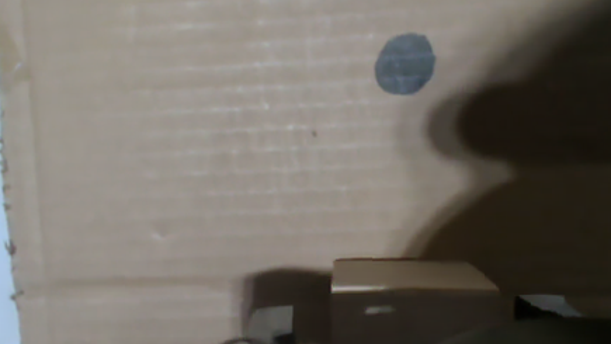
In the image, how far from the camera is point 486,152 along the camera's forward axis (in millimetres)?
236

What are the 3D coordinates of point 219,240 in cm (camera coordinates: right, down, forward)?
(-3.3, 2.7, 24.6)

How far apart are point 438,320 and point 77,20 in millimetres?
173

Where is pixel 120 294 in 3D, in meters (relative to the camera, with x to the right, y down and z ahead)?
(-0.074, 0.048, 0.251)

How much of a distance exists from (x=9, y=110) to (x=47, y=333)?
3.56 inches

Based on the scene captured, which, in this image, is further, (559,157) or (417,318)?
(559,157)

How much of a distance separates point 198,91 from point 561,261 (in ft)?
0.49

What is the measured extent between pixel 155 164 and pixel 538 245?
0.15 metres

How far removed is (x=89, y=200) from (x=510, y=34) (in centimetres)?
17.1

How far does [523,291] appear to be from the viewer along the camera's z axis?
24.0 cm

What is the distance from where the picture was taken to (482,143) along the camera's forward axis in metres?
0.24

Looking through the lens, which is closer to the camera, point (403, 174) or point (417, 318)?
point (417, 318)

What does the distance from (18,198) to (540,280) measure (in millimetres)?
204

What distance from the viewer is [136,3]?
24.0cm

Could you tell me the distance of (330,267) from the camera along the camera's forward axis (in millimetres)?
244

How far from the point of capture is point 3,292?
0.840 feet

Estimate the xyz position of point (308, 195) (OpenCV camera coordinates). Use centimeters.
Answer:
(0.1, 0.9, 24.2)

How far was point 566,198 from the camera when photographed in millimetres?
236

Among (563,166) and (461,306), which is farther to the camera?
(563,166)

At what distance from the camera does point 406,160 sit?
0.783 ft

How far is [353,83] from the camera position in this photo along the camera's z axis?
23.7 centimetres
